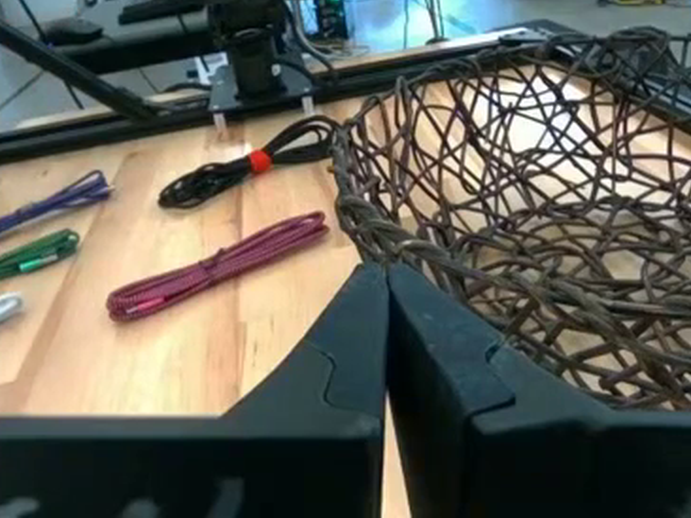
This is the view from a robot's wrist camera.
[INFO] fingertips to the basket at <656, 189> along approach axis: 32.1 centimeters.
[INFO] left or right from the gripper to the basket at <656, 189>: Right.
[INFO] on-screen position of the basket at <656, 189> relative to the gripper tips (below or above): Above.
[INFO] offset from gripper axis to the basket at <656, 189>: 22.8 centimeters to the right, 10.7 centimeters down.
